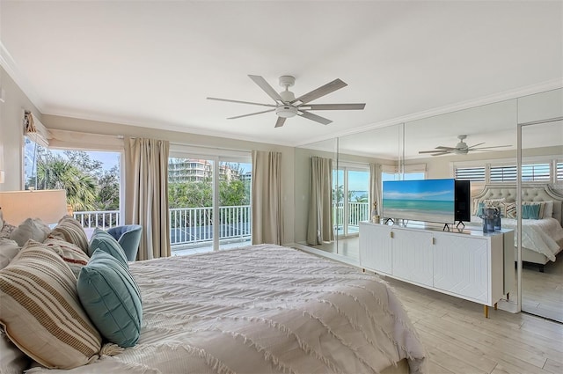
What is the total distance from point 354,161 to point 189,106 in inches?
117

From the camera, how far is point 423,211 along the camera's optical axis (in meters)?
3.46

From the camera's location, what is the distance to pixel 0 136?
2.21m

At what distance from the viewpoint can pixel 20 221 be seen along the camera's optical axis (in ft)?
6.39

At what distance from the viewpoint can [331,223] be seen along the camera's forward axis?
211 inches

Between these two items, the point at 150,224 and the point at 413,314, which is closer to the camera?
the point at 413,314

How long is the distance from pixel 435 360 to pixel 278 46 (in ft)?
9.32

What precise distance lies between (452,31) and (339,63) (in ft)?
2.82

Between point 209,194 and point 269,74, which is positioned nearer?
point 269,74

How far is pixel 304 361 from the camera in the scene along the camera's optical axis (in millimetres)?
1265

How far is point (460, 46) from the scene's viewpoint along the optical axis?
2.04 m

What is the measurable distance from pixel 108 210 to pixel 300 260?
3.64 m

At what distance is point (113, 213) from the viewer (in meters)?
4.37

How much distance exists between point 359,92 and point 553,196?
7.78ft

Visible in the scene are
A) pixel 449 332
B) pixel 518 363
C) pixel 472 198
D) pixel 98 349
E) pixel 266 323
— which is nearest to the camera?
pixel 98 349

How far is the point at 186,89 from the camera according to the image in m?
2.97

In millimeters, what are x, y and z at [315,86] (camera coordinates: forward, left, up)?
(2842, -377, 1116)

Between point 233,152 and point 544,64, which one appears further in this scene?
point 233,152

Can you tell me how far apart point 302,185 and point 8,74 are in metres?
4.82

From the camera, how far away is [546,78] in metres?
2.58

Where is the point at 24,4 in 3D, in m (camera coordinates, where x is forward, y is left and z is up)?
(1.65, 1.66, 1.17)

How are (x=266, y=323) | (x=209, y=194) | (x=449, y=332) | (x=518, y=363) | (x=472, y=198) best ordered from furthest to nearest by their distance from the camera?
(x=209, y=194) → (x=472, y=198) → (x=449, y=332) → (x=518, y=363) → (x=266, y=323)

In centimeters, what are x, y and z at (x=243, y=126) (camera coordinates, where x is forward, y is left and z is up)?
(459, 69, 109)
